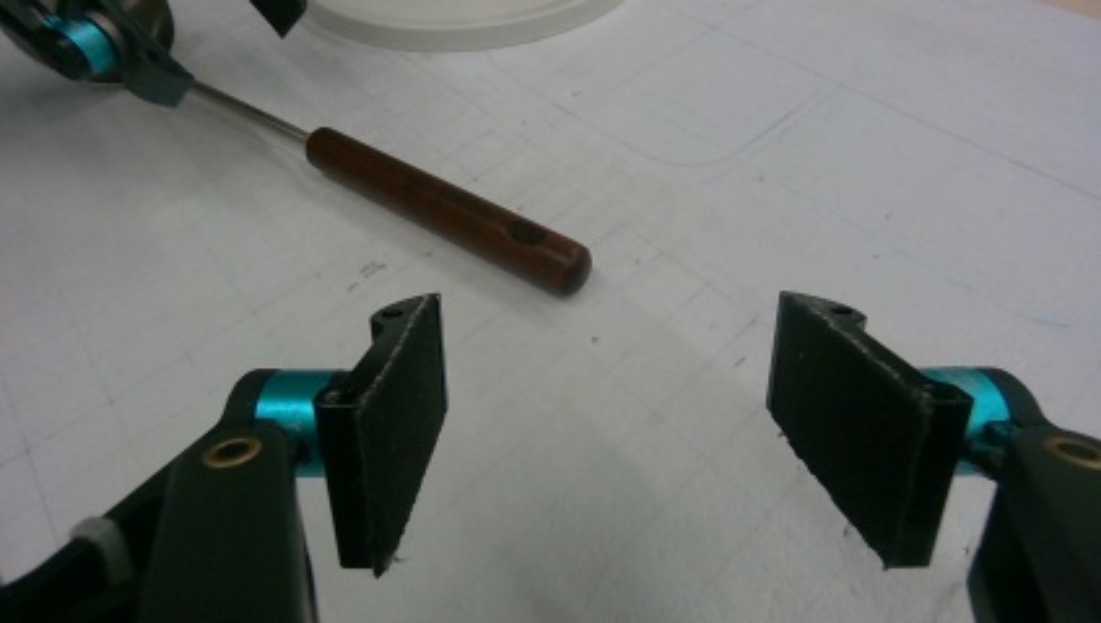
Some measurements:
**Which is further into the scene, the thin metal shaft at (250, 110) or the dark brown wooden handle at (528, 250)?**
The thin metal shaft.

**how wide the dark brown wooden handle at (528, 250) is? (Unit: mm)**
17mm.

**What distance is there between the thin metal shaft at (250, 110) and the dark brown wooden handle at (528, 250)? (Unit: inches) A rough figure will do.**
6in.

